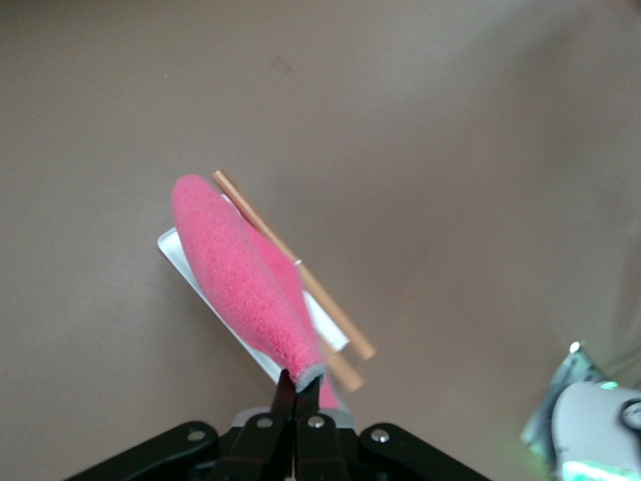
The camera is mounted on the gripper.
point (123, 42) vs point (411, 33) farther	point (411, 33)
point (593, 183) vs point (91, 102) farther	point (593, 183)
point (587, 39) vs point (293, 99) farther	point (587, 39)
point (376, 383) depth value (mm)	495
